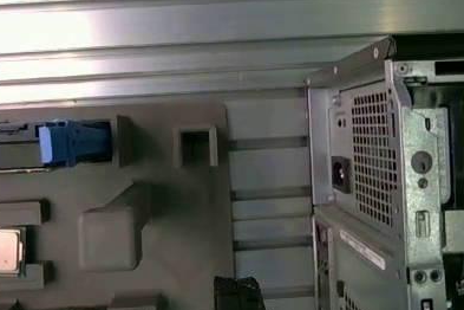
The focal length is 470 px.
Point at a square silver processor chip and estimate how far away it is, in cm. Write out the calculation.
Position in the image: (0, 250)
Edge pixels: (0, 228), (0, 273)
Apparent size = 273 - 228 = 45 px
Physical size: about 3.3 cm
Distance from the camera = focal length * physical size / apparent size = 470 * 3.3 / 45 = 34.5 cm
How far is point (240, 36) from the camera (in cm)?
37.6
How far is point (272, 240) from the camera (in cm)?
37.4
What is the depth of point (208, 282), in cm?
36.4
